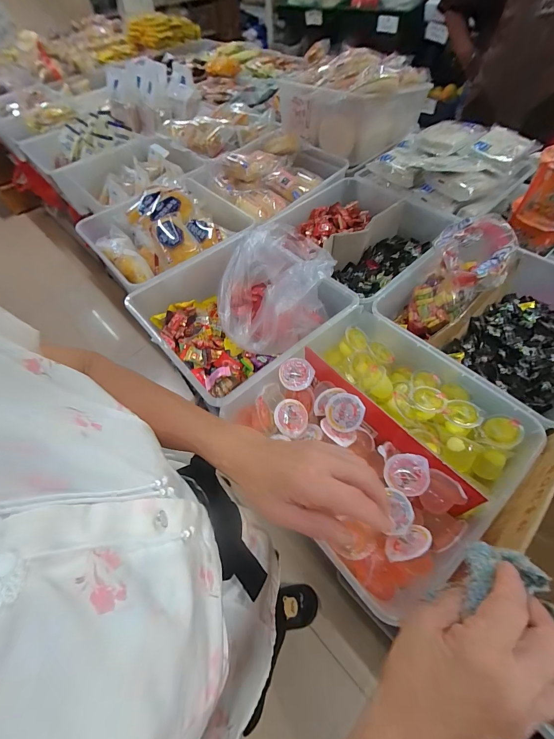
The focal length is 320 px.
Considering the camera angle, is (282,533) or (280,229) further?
(282,533)

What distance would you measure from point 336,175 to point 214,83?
785 mm

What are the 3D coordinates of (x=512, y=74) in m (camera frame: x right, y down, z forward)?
(0.720, -0.905, 0.920)

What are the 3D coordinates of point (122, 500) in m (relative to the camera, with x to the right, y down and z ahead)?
(-0.109, 0.092, 0.228)

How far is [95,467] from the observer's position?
0.230 meters

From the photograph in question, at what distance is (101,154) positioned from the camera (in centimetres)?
87.2

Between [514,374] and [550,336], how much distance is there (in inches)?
3.80

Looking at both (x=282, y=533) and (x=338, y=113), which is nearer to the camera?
(x=338, y=113)

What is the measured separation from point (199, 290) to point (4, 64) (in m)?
1.591

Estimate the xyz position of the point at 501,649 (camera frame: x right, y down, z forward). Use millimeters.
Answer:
(143, 177, 208)

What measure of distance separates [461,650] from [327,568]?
3.281 ft

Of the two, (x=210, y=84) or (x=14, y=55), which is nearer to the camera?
(x=210, y=84)

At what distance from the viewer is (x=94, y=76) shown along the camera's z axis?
1165mm

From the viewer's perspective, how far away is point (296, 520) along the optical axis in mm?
275

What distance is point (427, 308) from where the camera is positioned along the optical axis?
1.811ft

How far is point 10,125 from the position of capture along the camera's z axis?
3.420 ft

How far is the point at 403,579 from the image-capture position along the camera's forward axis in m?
0.339

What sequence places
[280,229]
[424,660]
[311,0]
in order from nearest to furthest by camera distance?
[424,660] < [280,229] < [311,0]

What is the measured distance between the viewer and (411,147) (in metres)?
0.657

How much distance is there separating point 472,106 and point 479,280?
108.0 cm

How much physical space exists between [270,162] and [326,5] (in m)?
1.601

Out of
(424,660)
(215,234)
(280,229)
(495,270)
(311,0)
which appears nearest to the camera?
(424,660)

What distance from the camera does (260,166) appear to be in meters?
0.779
